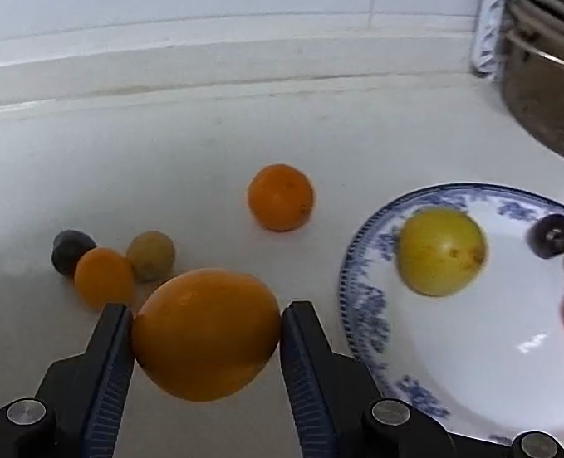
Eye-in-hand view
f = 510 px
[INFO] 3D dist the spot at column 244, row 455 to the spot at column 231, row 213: 0.161 meters
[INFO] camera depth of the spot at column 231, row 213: 0.325 meters
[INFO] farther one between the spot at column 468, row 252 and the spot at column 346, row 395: The spot at column 468, row 252
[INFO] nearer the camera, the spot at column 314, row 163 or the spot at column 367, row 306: The spot at column 367, row 306
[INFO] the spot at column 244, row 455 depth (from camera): 0.206 meters
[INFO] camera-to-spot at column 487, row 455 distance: 0.078 meters
